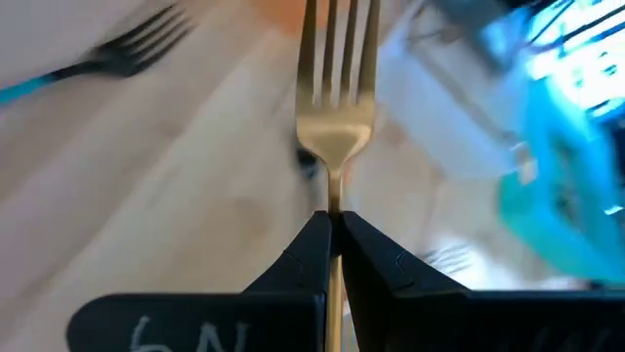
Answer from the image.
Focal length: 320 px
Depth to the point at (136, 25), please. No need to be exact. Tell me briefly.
Close to 22 cm.
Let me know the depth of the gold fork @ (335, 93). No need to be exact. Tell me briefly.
Close to 10 cm.
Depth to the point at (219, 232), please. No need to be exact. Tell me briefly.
I'd estimate 21 cm.
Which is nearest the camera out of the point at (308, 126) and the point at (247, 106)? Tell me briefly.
Closer: the point at (308, 126)
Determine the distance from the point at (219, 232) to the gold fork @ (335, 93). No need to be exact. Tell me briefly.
14 cm or so.
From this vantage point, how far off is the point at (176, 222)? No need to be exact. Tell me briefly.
Somewhere near 20 cm.
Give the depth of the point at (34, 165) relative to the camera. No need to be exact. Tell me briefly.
Close to 17 cm.
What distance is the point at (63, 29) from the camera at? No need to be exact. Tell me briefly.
Maybe 20 cm.
